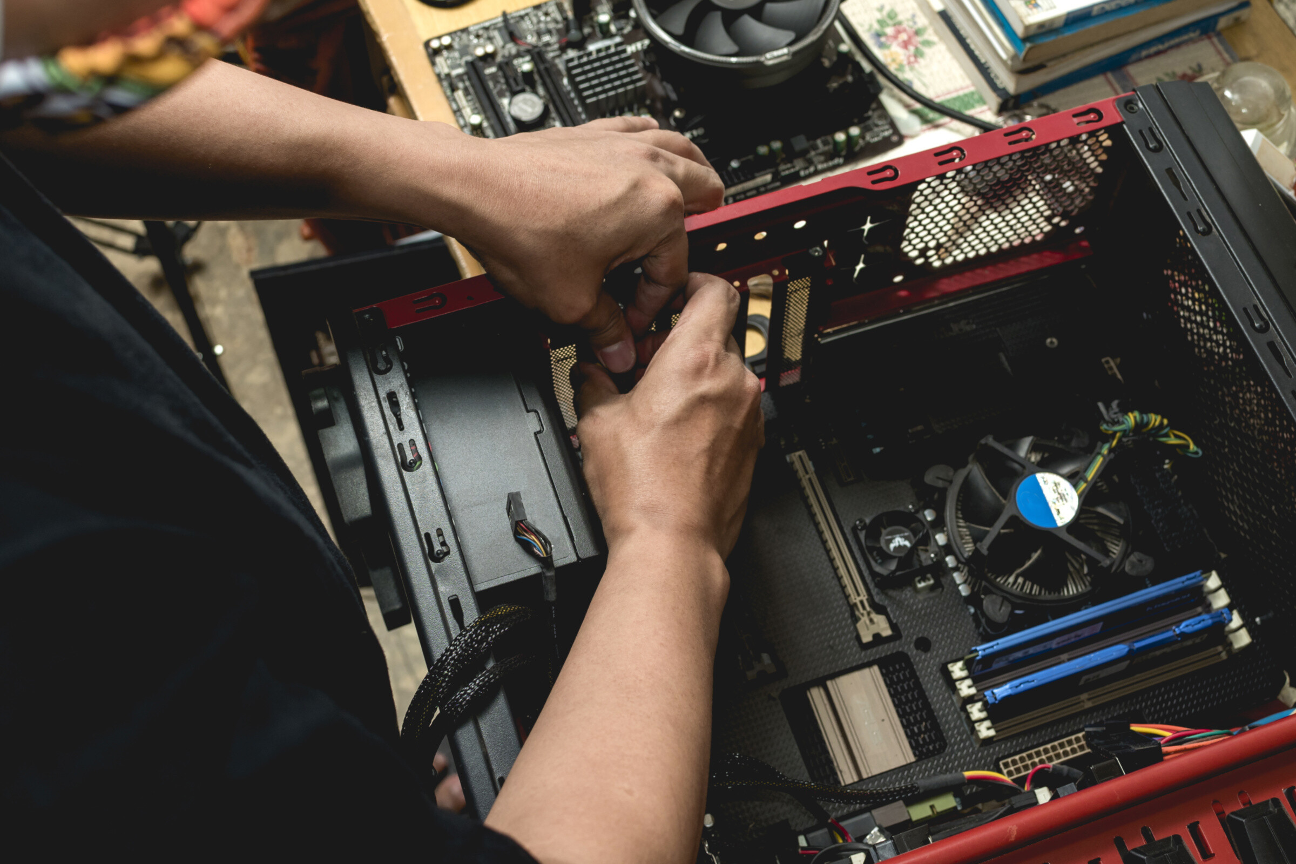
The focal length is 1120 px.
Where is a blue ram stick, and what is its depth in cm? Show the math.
Location: (1092, 625)
Endpoints: (967, 668), (1219, 580)
Size in the image = sqrt((1219 - 967)^2 + (668 - 580)^2) = 267 px
Actual size: about 13.2 cm
Depth = focal length * actual size / size in the image = 1120 * 13.2 / 267 = 55.4 cm
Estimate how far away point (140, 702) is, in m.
0.310
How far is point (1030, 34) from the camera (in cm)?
74.0
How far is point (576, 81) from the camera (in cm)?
77.0
